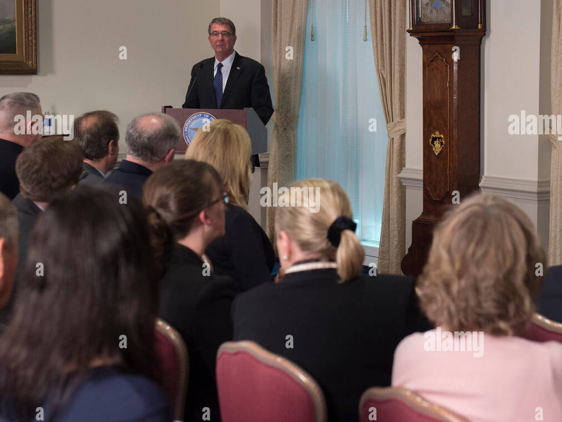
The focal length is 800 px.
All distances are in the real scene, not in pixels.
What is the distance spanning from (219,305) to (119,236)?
1063mm

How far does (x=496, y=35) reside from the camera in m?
5.37

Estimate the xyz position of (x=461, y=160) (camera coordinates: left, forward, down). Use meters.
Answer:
(-1.22, 5.44, -0.34)

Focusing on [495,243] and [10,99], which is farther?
[10,99]

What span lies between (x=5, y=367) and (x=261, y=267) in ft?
5.88

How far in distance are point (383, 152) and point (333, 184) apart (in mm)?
4570

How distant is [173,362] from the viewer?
6.75ft

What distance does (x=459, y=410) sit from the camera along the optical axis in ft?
5.26

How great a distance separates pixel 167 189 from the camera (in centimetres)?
246

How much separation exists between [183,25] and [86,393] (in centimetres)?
691

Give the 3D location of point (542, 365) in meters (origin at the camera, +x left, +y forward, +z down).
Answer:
(-0.52, 1.57, 0.30)

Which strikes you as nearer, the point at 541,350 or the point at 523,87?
the point at 541,350

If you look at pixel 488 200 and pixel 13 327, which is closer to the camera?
pixel 13 327

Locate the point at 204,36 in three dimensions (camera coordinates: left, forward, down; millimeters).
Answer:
(752, 7921, -1708)

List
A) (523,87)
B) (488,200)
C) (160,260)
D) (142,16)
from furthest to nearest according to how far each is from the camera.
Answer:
(142,16), (523,87), (160,260), (488,200)

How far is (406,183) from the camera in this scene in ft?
20.2

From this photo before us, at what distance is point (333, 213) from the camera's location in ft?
7.10

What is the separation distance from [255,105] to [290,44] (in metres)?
0.82

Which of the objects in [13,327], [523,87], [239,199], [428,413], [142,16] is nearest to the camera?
[13,327]

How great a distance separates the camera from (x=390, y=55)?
20.8ft

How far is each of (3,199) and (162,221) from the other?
689mm

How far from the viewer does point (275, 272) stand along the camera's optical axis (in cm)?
714

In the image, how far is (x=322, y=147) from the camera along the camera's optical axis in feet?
23.9
